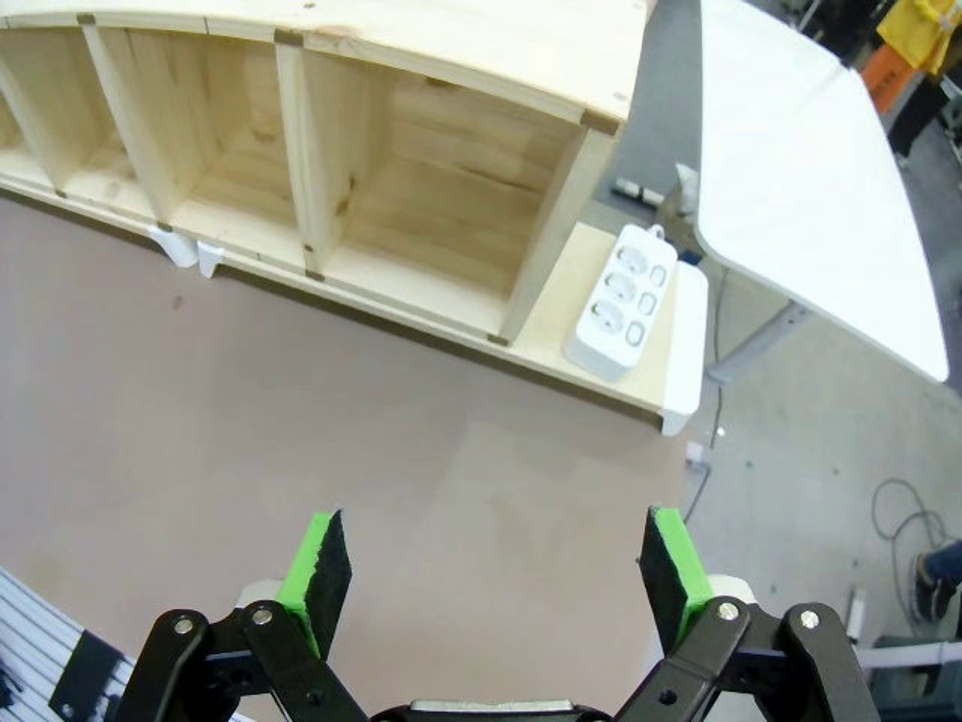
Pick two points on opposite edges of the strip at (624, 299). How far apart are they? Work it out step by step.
True span ≈ 6.9 cm
Edges: (595, 286), (656, 314)
Span in the image = √((656 − 595)² + (314 − 286)²) = 67 px
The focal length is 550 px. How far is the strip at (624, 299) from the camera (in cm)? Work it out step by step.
Distance = focal length × true span ÷ span in the image = 550 × 6.9 ÷ 67 = 56.6 cm
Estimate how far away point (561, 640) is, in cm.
47.2
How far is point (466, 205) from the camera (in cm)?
56.6
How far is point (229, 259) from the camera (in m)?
0.52
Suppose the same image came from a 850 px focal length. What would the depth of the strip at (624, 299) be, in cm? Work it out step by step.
Distance = focal length × true span ÷ span in the image = 850 × 6.9 ÷ 67 = 87.5 cm
